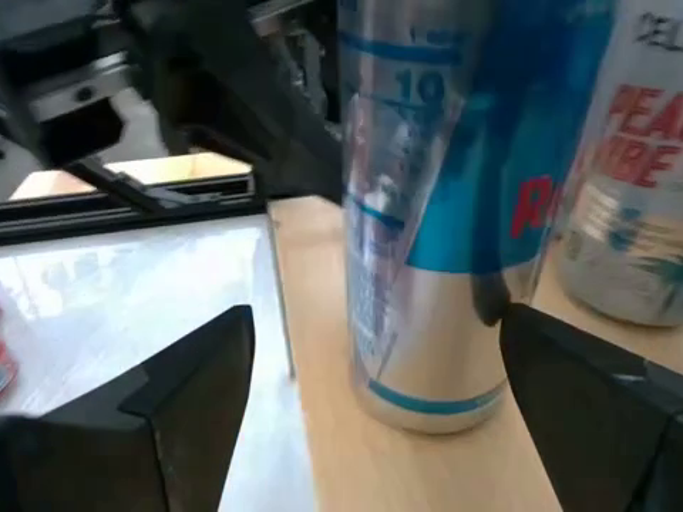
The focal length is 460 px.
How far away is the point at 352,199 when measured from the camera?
0.106m

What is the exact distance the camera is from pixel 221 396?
3.17 inches

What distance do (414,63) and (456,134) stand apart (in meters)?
0.014

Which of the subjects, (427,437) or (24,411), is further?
(24,411)

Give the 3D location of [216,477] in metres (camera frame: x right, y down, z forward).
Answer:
(-0.022, 0.039, 0.081)

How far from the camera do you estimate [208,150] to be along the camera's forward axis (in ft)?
0.532

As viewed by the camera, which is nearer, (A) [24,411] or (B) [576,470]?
(B) [576,470]

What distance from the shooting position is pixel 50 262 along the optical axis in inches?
18.84

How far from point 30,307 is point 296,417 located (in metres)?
0.288

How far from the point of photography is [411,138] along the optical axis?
0.085m

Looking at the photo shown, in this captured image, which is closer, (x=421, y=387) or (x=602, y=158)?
(x=421, y=387)

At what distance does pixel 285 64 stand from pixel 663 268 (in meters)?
0.141

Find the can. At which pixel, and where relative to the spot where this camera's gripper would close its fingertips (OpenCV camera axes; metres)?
(429, 229), offset (0.010, -0.023, -0.015)

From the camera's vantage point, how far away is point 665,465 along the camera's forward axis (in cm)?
6.4

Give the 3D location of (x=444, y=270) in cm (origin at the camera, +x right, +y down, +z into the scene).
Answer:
(2.2, 0.3, 10.0)

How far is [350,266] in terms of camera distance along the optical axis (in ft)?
0.390

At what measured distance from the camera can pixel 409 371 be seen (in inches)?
4.85

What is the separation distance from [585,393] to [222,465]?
0.216 ft
